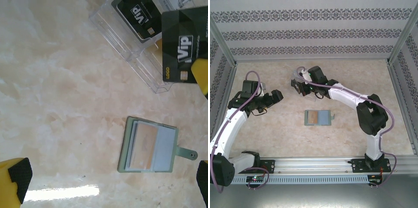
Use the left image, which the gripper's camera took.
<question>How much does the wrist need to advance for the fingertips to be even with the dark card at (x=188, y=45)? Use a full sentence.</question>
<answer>Along where the gripper points, the separation between its tips and the dark card at (x=188, y=45) is 5 in.</answer>
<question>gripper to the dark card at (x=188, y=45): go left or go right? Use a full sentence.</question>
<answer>To center on the dark card at (x=188, y=45), the arm must translate right.</answer>
